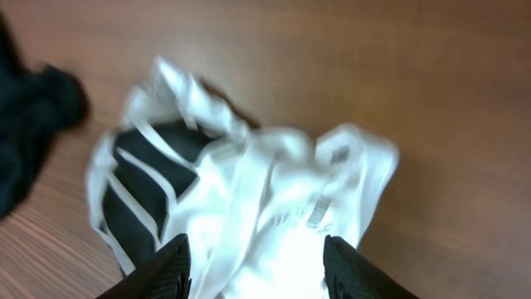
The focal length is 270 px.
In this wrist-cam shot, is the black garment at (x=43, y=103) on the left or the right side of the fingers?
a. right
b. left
b. left
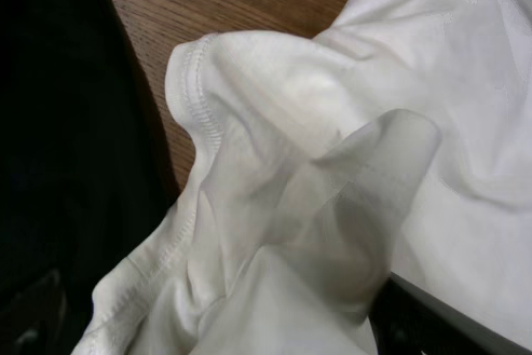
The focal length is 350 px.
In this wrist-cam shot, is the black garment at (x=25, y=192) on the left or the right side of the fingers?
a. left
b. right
a. left
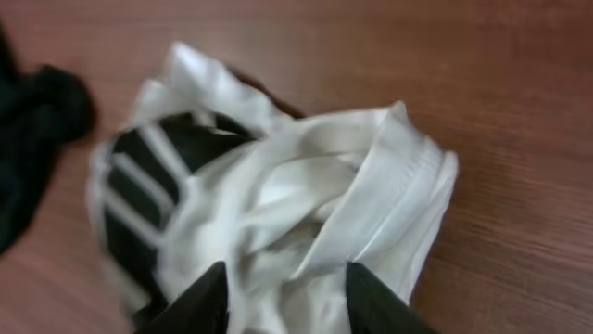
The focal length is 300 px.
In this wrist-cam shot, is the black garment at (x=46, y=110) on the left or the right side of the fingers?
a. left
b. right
a. left
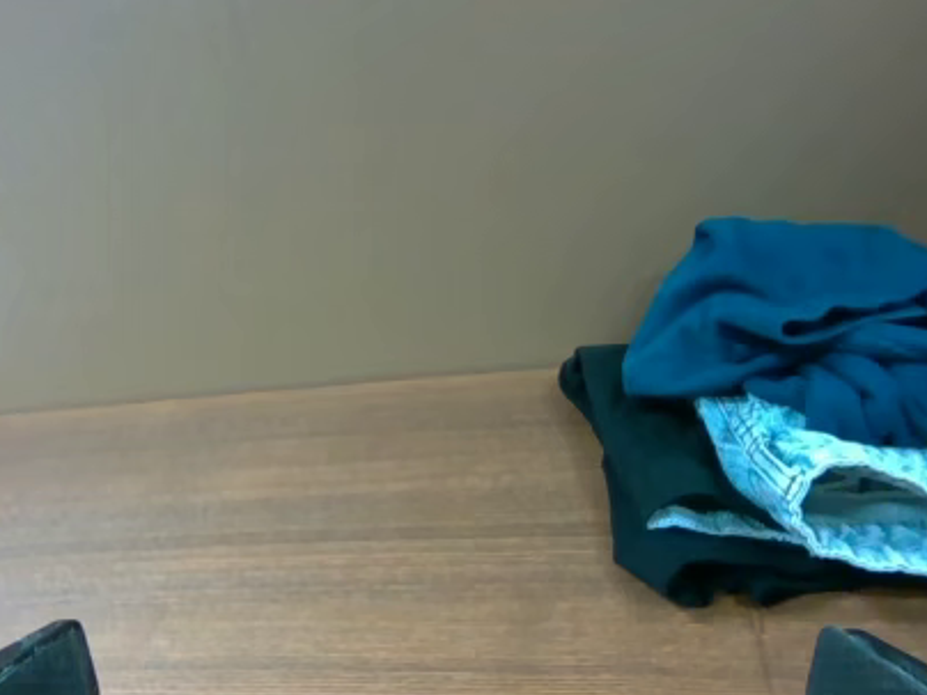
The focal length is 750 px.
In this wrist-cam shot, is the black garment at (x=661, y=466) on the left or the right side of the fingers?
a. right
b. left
a. right
